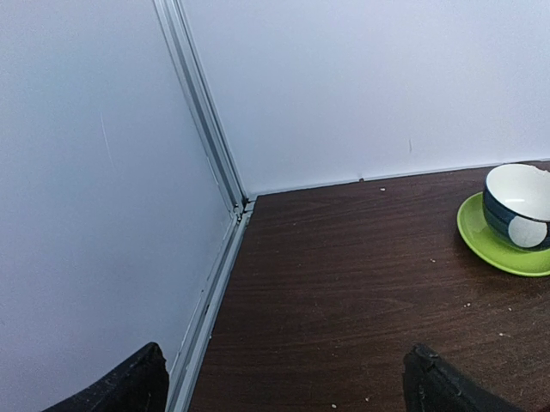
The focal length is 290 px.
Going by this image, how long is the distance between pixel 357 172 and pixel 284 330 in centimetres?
30.3

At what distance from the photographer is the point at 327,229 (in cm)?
36.6

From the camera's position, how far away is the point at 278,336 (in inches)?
10.00

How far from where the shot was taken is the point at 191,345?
271mm

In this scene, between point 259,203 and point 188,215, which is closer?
point 188,215

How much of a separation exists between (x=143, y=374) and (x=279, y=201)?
38.4 cm

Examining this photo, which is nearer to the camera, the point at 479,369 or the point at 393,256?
the point at 479,369

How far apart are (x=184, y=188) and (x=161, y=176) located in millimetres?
48

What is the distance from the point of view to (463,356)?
0.606 feet

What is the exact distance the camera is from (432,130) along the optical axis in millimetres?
406

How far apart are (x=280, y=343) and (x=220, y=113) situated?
0.353m

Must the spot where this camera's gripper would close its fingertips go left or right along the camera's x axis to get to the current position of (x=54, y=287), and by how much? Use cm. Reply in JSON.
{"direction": "left", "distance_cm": 16.2}

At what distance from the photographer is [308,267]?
1.047ft

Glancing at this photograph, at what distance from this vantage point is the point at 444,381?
6.4 centimetres

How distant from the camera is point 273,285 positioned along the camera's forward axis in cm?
31.0

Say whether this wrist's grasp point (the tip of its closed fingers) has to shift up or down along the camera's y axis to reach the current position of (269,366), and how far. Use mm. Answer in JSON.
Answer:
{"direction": "down", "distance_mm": 80}

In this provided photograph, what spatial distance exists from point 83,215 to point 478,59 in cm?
53.6

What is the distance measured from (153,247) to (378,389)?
24.8 centimetres

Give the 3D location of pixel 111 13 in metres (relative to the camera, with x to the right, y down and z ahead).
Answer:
(-0.190, -0.224, 0.228)

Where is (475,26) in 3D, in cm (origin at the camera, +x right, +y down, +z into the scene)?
(28.9, -28.2, 30.1)

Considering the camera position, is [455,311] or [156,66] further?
[156,66]

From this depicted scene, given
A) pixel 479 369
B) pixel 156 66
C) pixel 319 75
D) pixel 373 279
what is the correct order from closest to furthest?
pixel 479 369, pixel 373 279, pixel 156 66, pixel 319 75

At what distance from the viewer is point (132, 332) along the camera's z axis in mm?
220

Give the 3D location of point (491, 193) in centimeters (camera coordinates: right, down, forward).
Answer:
(20.6, -2.1, 23.4)

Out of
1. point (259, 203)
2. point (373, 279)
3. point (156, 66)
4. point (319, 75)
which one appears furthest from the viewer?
point (259, 203)

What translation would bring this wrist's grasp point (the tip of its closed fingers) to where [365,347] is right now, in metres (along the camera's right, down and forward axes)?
(0.070, 0.060, 0.129)

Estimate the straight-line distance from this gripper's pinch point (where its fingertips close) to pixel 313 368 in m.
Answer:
0.148
